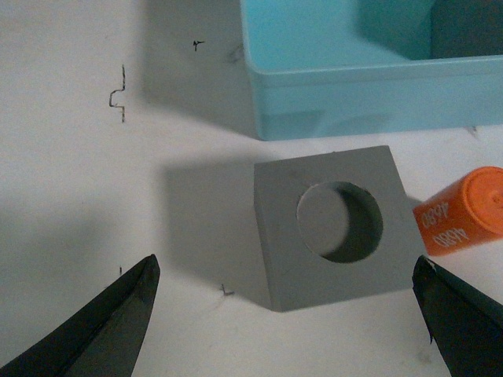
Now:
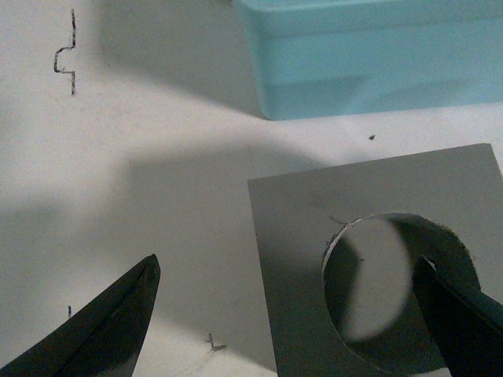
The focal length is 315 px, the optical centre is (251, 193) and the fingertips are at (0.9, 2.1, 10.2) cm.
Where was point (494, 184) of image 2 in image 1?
[390, 166]
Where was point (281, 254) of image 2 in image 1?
[273, 205]
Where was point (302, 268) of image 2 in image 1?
[285, 210]
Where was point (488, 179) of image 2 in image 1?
[387, 164]
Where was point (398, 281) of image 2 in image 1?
[341, 223]
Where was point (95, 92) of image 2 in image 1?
[139, 120]
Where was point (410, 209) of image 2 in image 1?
[345, 179]
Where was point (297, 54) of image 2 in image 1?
[282, 97]
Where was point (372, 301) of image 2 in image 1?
[326, 234]
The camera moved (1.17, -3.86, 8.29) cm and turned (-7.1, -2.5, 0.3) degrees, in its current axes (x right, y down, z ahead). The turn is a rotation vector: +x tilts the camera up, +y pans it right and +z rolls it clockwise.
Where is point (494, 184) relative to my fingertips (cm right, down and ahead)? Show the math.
Match in image 1: (390, 166)
Lens distortion: small
Without the rotation = (390, 166) rotated by (7.1, 2.5, -0.3) degrees = (409, 124)
Parallax in x = 409 − 494 = -85 px
Pixels from centre = 409 − 251 = 158 px
Depth = (focal length × move right − pixels from centre × move ahead) ÷ parallax = (315 × 1.17 − 158 × 8.29) ÷ (-85) = (368.55 − 1309.82) ÷ (-85) = -941.27 ÷ (-85) = 11.1 cm
Right of the camera = (x − centre x) × depth ÷ focal length = (494 − 251) × 11.1 ÷ 315 = 8.6 cm
Down from the camera = (y − centre y) × depth ÷ focal length = (184 − 193) × 11.1 ÷ 315 = -0.3 cm
Offset = (right, down, depth) − fingertips = (8.6, -0.3, 11.1) − (0.9, 2.1, 10.2) = (7.7, -2.4, 0.9) cm
If I closed now, would that point be between the fingertips? no
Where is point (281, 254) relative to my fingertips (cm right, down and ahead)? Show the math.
Match in image 1: (273, 205)
Lens distortion: small
Without the rotation = (273, 205) rotated by (7.1, 2.5, -0.3) degrees = (287, 166)
Parallax in y = 166 − 254 = -88 px
Pixels from centre = 166 − 193 = -27 px
Depth = (focal length × move down − pixels from centre × move ahead) ÷ parallax = (315 × (-3.86) − (-27) × 8.29) ÷ (-88) = (-1215.9 − (-223.83)) ÷ (-88) = -992.07 ÷ (-88) = 11.3 cm
Right of the camera = (x − centre x) × depth ÷ focal length = (281 − 251) × 11.3 ÷ 315 = 1.1 cm
Down from the camera = (y − centre y) × depth ÷ focal length = (254 − 193) × 11.3 ÷ 315 = 2.2 cm
Offset = (right, down, depth) − fingertips = (1.1, 2.2, 11.3) − (0.9, 2.1, 10.2) = (0.2, 0.1, 1.1) cm
If I closed now, would that point be between the fingertips? maybe
